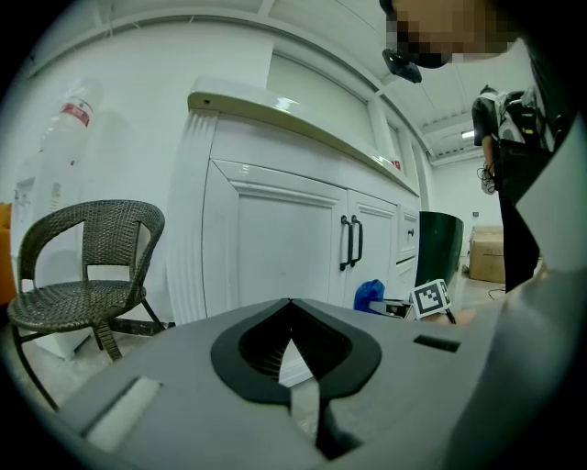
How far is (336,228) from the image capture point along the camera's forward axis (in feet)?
0.981

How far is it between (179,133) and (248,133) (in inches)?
4.45

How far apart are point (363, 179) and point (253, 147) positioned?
0.990ft

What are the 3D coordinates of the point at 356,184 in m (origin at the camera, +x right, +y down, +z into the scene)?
(0.168, -0.124, 0.334)

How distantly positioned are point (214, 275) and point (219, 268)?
0.014 m

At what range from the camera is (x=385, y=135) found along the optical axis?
142.3cm

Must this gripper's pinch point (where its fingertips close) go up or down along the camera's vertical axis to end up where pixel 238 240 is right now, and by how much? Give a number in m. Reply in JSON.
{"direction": "up", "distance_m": 0.040}

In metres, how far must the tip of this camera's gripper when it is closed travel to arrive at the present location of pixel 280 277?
0.134

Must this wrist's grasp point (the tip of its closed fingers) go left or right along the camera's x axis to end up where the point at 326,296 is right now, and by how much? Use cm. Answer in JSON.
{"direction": "right", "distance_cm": 6.7}

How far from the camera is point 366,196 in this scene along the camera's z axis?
35.5cm

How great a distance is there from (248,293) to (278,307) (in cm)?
14.0

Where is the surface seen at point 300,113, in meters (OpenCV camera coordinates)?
(0.015, -0.224, 0.214)

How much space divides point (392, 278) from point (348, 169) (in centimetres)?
43.0

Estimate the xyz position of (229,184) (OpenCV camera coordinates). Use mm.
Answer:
(-95, -73, 194)

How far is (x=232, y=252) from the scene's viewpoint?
0.649ft

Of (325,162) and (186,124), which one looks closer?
(186,124)

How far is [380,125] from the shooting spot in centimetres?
144.4

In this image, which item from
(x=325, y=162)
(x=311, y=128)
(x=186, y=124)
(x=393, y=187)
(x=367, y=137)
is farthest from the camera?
(x=367, y=137)

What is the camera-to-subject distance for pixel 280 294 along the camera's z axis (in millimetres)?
237

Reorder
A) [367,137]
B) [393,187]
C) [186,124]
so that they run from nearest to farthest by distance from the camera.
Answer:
[186,124]
[393,187]
[367,137]

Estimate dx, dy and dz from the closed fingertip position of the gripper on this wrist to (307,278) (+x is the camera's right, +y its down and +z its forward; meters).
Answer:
(0.023, 0.039, 0.155)

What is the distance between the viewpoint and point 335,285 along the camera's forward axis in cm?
29.9

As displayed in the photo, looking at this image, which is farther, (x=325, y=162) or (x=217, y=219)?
(x=325, y=162)

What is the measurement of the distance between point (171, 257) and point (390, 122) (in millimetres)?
3232

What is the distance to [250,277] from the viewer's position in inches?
8.41

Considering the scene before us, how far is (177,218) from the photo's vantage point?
0.523ft

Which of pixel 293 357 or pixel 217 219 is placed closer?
pixel 217 219
